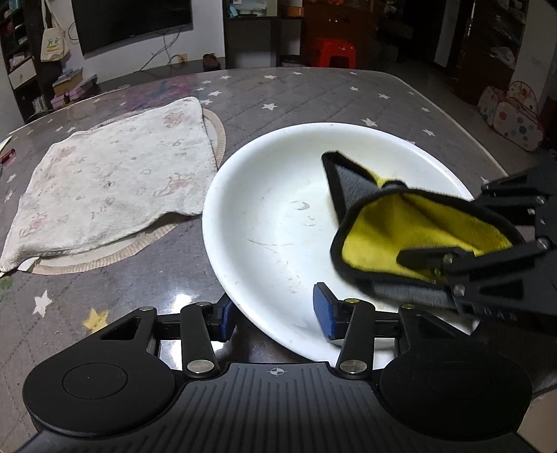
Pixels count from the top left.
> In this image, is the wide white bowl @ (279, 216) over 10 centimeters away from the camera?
yes
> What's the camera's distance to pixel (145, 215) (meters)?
0.217 meters
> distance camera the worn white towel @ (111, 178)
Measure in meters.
0.255 meters
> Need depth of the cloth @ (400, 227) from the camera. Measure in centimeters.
15.9 centimeters
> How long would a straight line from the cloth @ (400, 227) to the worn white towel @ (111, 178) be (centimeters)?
29.6 centimeters
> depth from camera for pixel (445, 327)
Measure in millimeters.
71 millimeters
